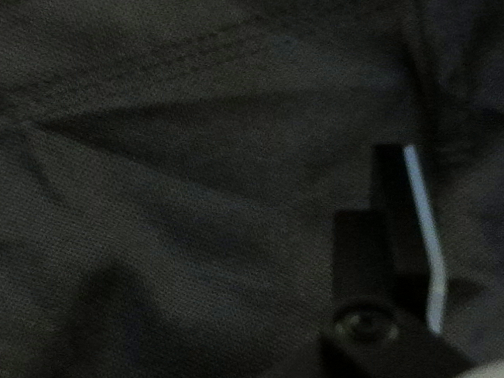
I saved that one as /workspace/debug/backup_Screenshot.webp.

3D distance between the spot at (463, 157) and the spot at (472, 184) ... 3.6 cm.
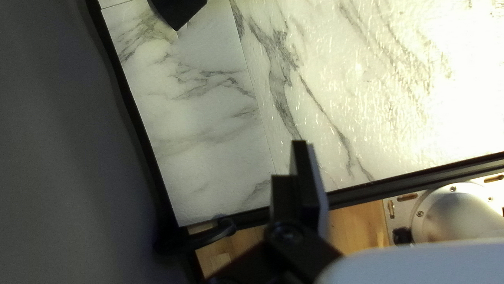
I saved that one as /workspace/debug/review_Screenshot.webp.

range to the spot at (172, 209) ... 58.3 cm.
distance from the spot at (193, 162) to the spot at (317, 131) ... 17.4 cm.
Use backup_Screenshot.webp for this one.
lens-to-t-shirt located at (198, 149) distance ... 16.7 cm.
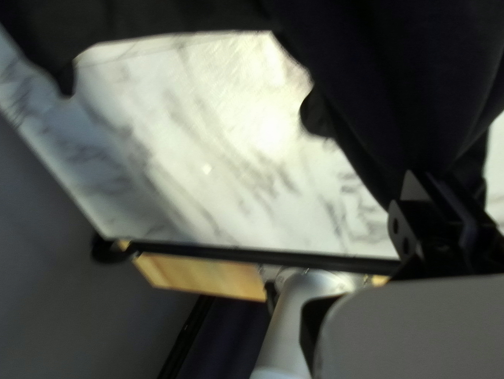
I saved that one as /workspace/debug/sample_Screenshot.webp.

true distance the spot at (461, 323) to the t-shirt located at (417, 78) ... 8.8 cm.
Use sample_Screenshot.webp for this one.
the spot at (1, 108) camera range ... 56.5 cm.
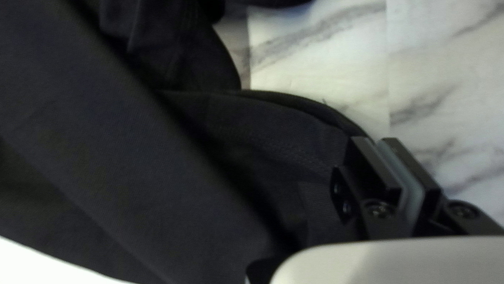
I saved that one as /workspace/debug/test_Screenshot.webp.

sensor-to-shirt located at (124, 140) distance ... 18.4 cm.
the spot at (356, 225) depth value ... 11.3 cm.
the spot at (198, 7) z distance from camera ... 18.4 cm.
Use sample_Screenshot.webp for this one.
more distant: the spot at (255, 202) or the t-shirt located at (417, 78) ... The spot at (255, 202).
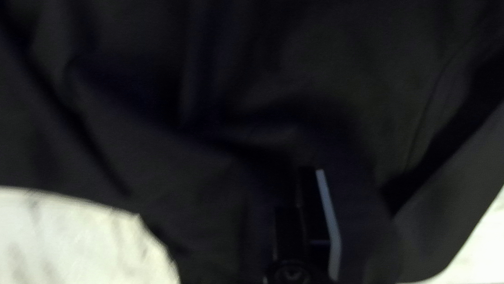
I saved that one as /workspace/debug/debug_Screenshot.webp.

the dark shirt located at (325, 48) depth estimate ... 24.6 cm.
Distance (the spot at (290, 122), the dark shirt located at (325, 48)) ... 4.3 cm.
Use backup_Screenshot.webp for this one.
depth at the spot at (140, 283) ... 17.5 cm.
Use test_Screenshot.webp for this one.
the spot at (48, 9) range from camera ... 17.0 cm.
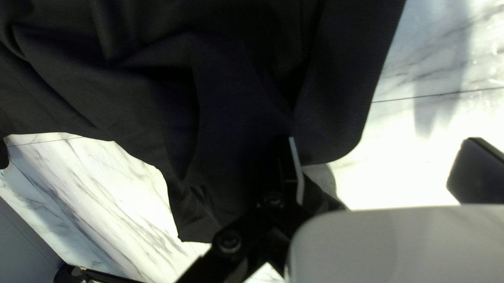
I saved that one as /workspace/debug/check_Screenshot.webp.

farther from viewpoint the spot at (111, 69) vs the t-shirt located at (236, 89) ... The spot at (111, 69).
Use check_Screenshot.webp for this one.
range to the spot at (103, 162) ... 33.6 cm.
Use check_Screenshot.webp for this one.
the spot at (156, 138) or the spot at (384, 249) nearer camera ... The spot at (384, 249).
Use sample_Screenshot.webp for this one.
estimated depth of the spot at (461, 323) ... 7.0 cm.
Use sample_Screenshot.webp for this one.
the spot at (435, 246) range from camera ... 11.2 cm.
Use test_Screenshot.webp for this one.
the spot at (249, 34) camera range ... 19.4 cm.
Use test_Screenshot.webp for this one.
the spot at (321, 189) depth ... 19.9 cm.
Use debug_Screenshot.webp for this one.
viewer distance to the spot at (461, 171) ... 23.3 cm.
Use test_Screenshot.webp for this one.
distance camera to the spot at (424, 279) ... 7.1 cm.
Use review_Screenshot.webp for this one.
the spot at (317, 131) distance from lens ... 54.3 cm.
